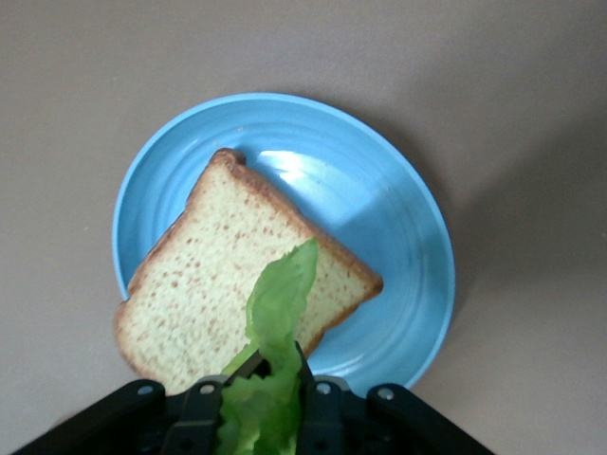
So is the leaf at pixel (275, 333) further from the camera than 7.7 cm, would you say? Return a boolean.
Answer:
True
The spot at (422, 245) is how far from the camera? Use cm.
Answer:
That's 19.6 cm.
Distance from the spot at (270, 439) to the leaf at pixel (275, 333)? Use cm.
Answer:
Estimated: 4.1 cm.
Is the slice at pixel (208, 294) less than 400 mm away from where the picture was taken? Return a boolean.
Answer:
True
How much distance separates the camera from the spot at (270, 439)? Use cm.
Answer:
Looks like 9.8 cm.
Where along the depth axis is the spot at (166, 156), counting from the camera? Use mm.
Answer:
That's 206 mm.
